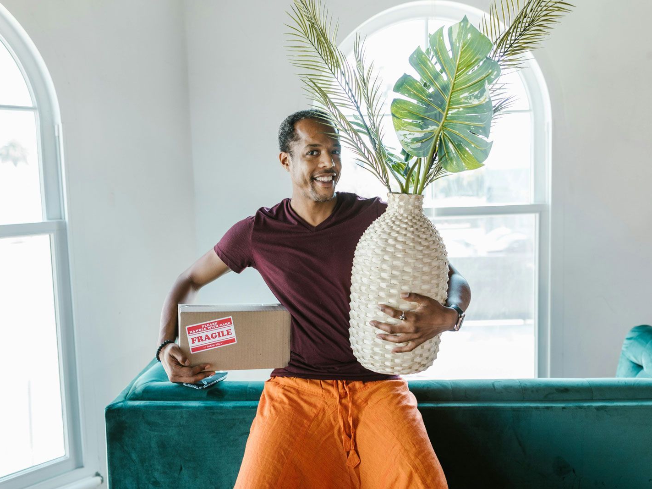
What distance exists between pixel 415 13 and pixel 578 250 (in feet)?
4.53

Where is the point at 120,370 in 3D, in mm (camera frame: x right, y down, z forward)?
(-868, 533, 2157)

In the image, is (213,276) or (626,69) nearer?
(213,276)

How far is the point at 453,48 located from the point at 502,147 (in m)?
1.71

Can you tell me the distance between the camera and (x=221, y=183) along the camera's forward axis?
2526mm

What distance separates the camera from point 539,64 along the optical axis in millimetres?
2430

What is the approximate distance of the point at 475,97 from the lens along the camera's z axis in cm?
101

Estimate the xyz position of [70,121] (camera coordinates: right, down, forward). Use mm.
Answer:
(-968, -467, 1935)

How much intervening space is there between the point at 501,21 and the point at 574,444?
1.77m

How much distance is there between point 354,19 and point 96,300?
1688 millimetres

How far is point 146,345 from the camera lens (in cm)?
228

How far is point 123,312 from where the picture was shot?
2158 mm

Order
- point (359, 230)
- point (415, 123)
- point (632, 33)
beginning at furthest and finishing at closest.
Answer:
1. point (632, 33)
2. point (359, 230)
3. point (415, 123)

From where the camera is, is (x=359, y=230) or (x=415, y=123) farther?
(x=359, y=230)

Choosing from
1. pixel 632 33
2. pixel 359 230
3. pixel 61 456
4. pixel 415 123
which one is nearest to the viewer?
pixel 415 123

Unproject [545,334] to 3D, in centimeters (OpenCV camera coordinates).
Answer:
(111, 46, 265)

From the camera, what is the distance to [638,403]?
1.41 meters

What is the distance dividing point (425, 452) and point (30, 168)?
5.58ft

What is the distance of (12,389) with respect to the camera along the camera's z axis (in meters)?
1.89

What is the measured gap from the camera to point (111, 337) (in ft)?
6.90

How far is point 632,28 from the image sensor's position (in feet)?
7.85

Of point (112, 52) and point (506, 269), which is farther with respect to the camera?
point (506, 269)

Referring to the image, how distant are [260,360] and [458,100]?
0.77 meters
